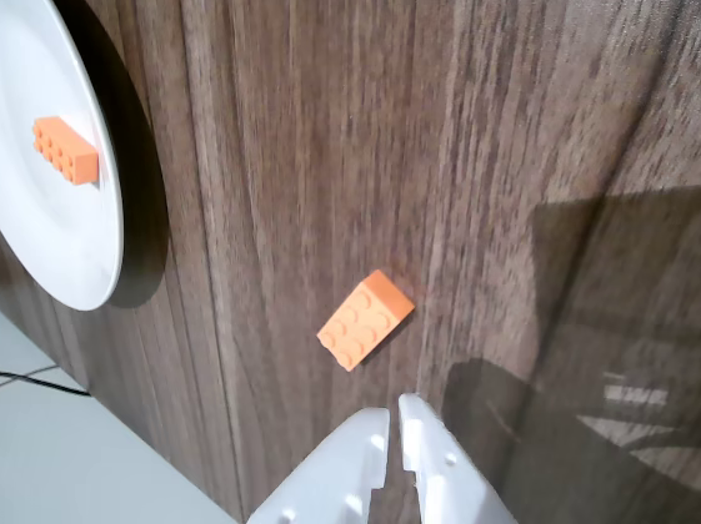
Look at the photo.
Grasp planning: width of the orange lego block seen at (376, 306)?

0.016 m

